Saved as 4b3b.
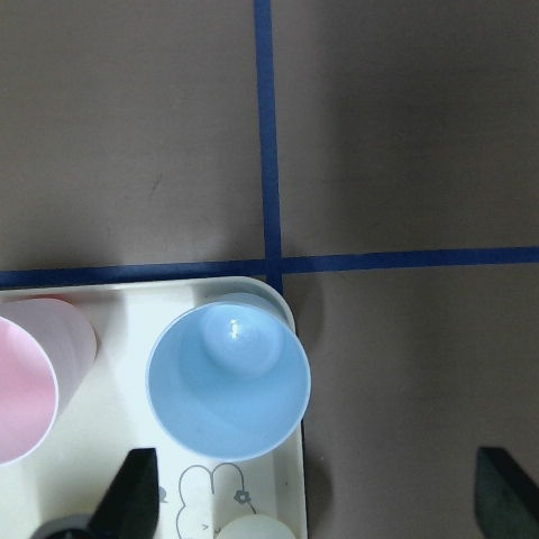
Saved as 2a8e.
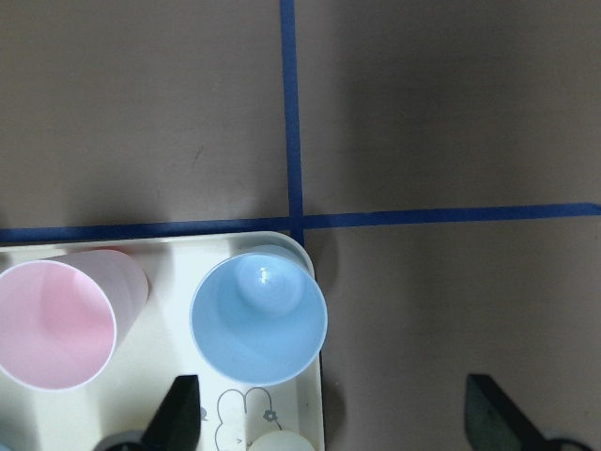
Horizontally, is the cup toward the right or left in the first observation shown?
left
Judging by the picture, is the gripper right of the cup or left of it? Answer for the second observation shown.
right
